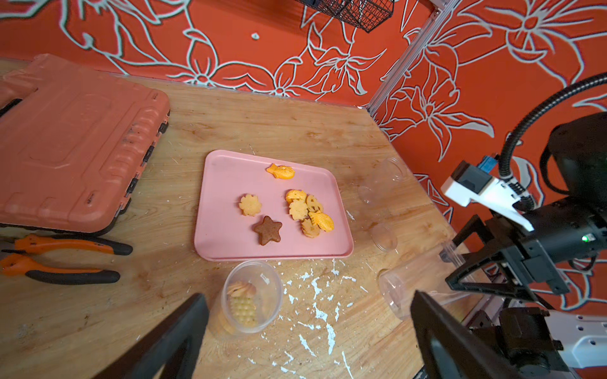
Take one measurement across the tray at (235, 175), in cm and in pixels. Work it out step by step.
Real size ≈ 31.3 cm
Edges: (199, 205), (342, 203)
Size in pixels = √((342 − 199)² + (205 − 203)²) = 143 px
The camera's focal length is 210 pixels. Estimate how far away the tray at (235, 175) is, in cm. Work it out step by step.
Depth = focal length × real size / size in pixels = 210 × 31.3 / 143 = 46.0 cm
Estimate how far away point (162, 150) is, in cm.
40.3
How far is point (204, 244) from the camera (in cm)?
34.2
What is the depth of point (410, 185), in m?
0.713
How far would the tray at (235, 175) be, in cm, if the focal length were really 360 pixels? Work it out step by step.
Depth = focal length × real size / size in pixels = 360 × 31.3 / 143 = 78.8 cm
